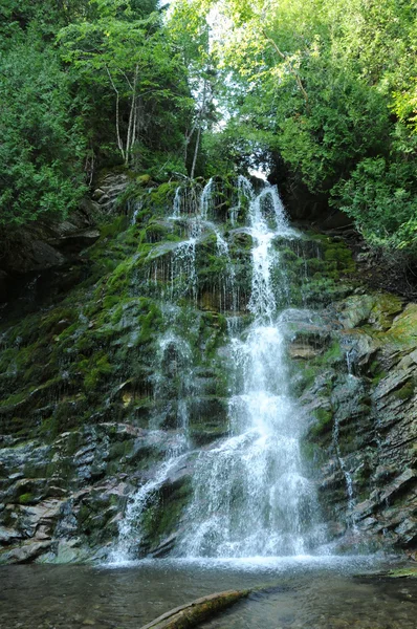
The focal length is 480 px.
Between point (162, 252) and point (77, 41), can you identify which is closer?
point (162, 252)

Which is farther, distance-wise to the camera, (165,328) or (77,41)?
(77,41)

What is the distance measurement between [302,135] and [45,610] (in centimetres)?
1536

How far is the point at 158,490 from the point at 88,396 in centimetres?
291

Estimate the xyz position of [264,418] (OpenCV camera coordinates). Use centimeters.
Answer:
(122, 227, 1038)

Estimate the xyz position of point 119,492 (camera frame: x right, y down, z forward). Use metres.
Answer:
(-1.69, 3.39, 9.09)

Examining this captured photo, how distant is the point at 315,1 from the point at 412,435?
656 inches

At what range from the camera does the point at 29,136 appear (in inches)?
544

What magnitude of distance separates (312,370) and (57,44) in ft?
63.2

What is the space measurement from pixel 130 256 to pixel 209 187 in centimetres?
504

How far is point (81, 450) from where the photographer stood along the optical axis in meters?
9.89

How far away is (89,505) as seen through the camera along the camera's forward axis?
9.01 meters

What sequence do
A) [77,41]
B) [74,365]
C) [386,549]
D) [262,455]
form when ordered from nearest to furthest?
[386,549] → [262,455] → [74,365] → [77,41]

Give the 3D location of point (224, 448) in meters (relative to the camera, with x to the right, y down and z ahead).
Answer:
(0.33, 2.69, 9.60)

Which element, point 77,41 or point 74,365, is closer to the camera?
point 74,365

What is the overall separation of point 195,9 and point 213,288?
9433 mm

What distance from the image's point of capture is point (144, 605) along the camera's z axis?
5074 mm

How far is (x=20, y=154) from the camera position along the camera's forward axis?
1319cm

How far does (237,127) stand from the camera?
2197cm

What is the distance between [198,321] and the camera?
484 inches

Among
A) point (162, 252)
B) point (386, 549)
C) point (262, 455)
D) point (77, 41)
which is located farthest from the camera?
point (77, 41)

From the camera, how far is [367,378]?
34.7ft

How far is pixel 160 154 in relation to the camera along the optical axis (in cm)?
2267
